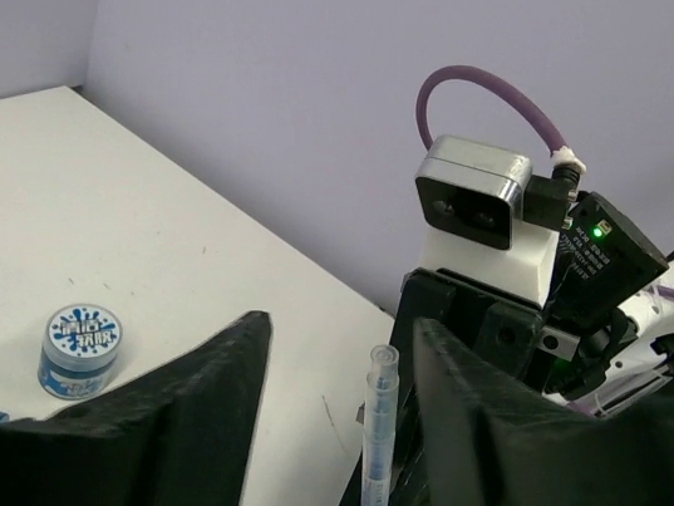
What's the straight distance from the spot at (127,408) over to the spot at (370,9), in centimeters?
65.9 cm.
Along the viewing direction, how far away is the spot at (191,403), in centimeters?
8.2 cm.
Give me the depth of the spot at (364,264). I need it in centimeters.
81.4 cm.
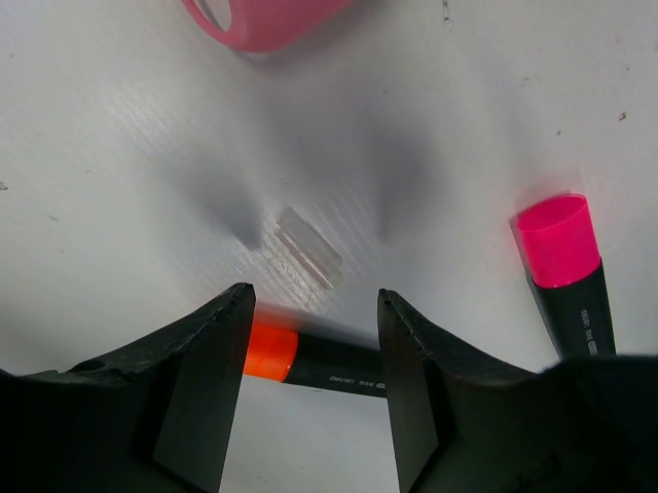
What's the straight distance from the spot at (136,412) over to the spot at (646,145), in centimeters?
18.5 cm.
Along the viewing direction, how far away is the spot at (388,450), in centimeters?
24.6 cm.
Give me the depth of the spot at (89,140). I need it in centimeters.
13.5 cm.
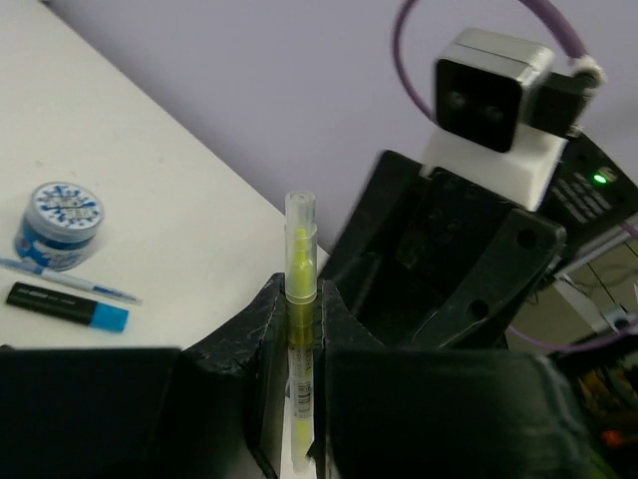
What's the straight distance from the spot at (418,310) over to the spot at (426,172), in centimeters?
6.8 cm.
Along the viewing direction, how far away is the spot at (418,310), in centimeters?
18.6 cm.
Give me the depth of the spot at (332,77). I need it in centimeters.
66.6 cm.
